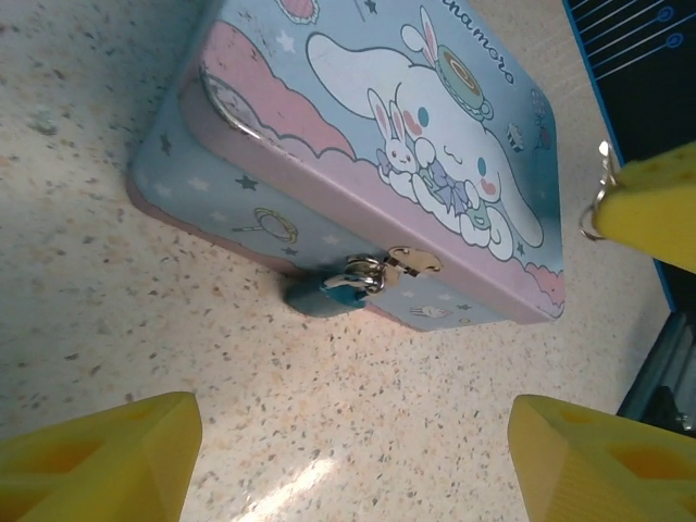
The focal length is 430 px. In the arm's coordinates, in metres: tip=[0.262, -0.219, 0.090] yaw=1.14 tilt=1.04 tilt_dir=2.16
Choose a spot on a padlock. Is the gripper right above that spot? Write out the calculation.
Padlock: pixel (324, 296)
Going straight down, the gripper lands at: (207, 413)
Offset right in the picture ≈ 0.034 m
Offset up in the picture ≈ 0.044 m
Picture right, in the arm's axes = (cos(yaw), sin(yaw)) = (cos(1.14), sin(1.14)) = (0.418, 0.909)
Picture up, in the arm's axes = (-sin(yaw), cos(yaw)) = (-0.909, 0.418)
Move = offset right × picture right + offset up × picture up = 0.034 × (0.418, 0.909) + 0.044 × (-0.909, 0.418) = (-0.026, 0.049) m
New position = tip + move = (0.262, -0.219) + (-0.026, 0.049) = (0.236, -0.170) m
Distance to move = √((-0.026)² + 0.049²) = 0.055 m
Lined up (within 0.02 m)? 0.055 ≥ 0.02, so no
